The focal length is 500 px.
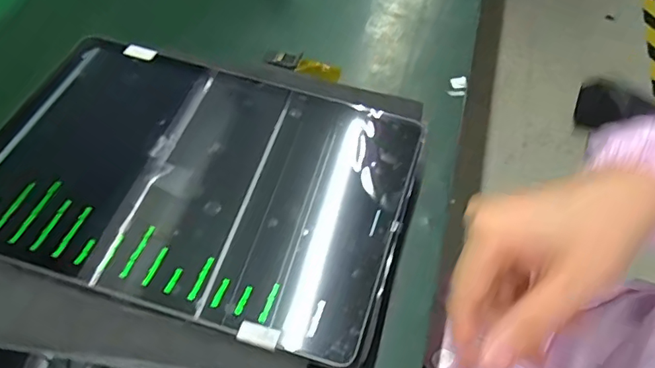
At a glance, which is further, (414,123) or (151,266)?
(414,123)

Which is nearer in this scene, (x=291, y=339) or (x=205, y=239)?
(x=291, y=339)

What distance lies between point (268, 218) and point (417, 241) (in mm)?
99

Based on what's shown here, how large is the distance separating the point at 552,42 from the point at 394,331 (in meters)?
1.53

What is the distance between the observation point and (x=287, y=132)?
332 mm

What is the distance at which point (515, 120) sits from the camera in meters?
1.43

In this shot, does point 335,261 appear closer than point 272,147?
Yes

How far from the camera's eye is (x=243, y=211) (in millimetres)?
301

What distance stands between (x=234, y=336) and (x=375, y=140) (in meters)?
0.15

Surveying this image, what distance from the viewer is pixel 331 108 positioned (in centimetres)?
34.1

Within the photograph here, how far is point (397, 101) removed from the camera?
35.5 cm

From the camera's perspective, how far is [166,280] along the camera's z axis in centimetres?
28.0

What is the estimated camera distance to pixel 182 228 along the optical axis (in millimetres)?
296

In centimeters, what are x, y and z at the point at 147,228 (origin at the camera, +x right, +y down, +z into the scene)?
(-10.1, 2.5, 29.6)

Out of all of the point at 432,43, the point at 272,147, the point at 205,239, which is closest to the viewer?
the point at 205,239

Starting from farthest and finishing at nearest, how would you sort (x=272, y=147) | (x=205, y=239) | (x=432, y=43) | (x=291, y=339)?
(x=432, y=43)
(x=272, y=147)
(x=205, y=239)
(x=291, y=339)

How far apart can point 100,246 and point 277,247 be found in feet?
0.32

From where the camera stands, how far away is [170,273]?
282mm

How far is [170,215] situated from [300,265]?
0.269ft

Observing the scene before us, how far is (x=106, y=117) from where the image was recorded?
0.34 metres

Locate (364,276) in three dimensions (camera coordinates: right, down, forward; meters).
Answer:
(0.021, 0.051, 0.277)

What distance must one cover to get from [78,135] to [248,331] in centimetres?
17.2

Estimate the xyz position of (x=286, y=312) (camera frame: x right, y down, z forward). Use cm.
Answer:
(-2.1, 6.7, 26.9)
